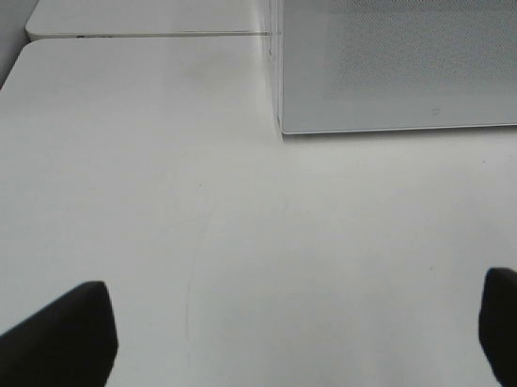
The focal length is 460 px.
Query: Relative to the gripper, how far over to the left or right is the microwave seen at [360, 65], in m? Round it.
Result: Right: 0.07m.
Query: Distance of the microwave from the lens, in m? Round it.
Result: 0.48m.
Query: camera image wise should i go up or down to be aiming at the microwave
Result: Up.
